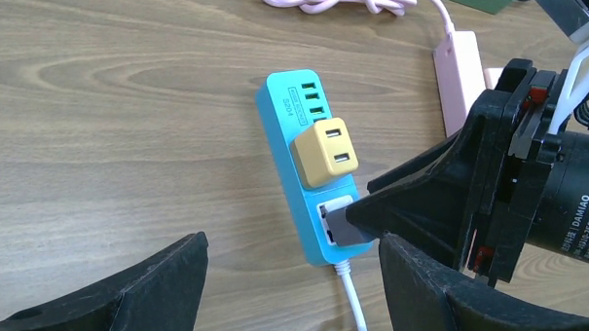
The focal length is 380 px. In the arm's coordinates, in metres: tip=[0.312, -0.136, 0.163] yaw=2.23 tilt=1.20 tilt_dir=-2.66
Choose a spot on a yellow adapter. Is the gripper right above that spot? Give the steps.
Yellow adapter: pixel (323, 154)
Spot straight below the gripper: (217, 272)
Error right in the picture ≈ 0.052 m
Error up in the picture ≈ 0.072 m
Picture right, in the arm's axes = (cos(yaw), sin(yaw)) = (cos(2.23), sin(2.23)) = (-0.612, 0.790)
Picture up, in the arm's axes = (-sin(yaw), cos(yaw)) = (-0.790, -0.612)
Move = error right × picture right + error up × picture up = 0.052 × (-0.612, 0.790) + 0.072 × (-0.790, -0.612) = (-0.089, -0.003) m
New position = tip + move = (0.312, -0.136) + (-0.089, -0.003) = (0.223, -0.139) m
Length of the move = √((-0.089)² + (-0.003)²) = 0.089 m
Lined up (within 0.02 m)? 0.089 ≥ 0.02, so no
